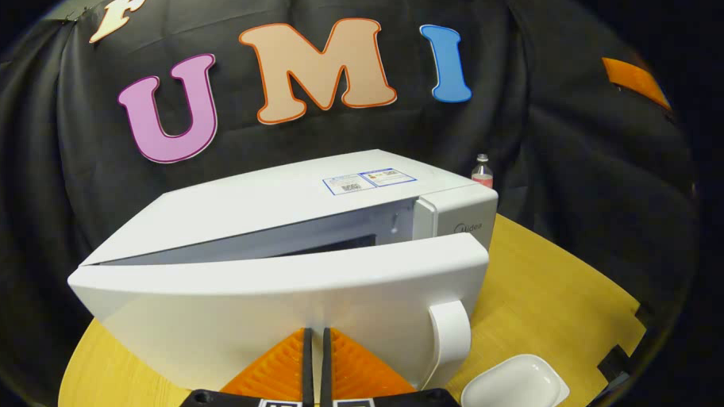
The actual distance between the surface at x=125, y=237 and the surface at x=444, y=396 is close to 28.4 cm.
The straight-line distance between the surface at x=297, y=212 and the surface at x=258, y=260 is 7.1 cm.
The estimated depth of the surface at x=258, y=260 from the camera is 12.6 cm.
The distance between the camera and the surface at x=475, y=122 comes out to 67.8 cm.
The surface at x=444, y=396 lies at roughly 6.1 cm from the camera.
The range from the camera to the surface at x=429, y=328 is 14.4 cm.
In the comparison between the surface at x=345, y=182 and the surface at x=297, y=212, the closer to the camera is the surface at x=297, y=212.
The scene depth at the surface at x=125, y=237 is 16.4 cm.
